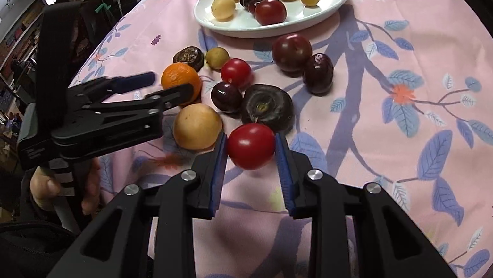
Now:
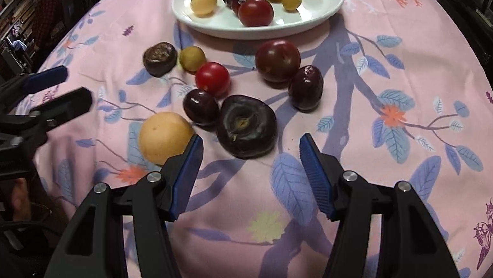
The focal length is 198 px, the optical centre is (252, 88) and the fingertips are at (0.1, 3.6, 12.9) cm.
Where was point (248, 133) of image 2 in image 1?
[267, 114]
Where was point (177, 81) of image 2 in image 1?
[206, 79]
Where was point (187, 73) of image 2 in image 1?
[214, 71]
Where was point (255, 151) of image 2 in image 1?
[274, 131]
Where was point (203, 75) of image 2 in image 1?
[227, 70]
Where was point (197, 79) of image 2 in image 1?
[222, 75]
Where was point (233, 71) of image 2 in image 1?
[255, 66]
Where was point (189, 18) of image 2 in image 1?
[211, 23]
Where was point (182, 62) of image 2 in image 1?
[209, 62]
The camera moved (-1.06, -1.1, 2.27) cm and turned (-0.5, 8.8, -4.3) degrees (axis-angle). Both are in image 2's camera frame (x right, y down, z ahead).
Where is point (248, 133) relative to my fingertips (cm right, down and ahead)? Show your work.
Same point in image 1: (267, 114)
Lens distortion: small
Corrected for the turn = (267, 114) rotated by (0.5, -8.8, 4.3) degrees = (235, 112)
Disparity in y = 112 - 133 = -21 px
Pixels from centre = 112 - 88 = 24 px
Depth = (focal length * move down - pixels from centre * move ahead) / disparity = (198 * (-1.1) - 24 * 2.27) / (-21) = (-217.8 - 54.48) / (-21) = -272.28 / (-21) = 13.0 cm
Right of the camera = (x - centre x) * depth / focal length = (248 - 252) * 13.0 / 198 = -0.3 cm
Down from the camera = (y - centre y) * depth / focal length = (133 - 88) * 13.0 / 198 = 3.0 cm
Offset = (right, down, depth) - fingertips = (-0.3, 3.0, 13.0) - (0.1, 3.6, 12.9) = (-0.4, -0.6, 0.1) cm
Between the fingers? yes
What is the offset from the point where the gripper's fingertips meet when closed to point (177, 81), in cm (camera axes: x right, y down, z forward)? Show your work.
Same point in image 1: (206, 79)
Lens distortion: small
Corrected for the turn = (206, 79) rotated by (0.5, -8.8, 4.3) degrees = (173, 72)
Disparity in y = 72 - 81 = -9 px, too small to triangulate
Depth ~ 18.7 cm
Right of the camera ~ -7.5 cm
Down from the camera ~ -0.6 cm
Offset = (right, down, depth) - fingertips = (-7.5, -0.6, 18.7) - (0.1, 3.6, 12.9) = (-7.6, -4.2, 5.8) cm
Between the fingers? no
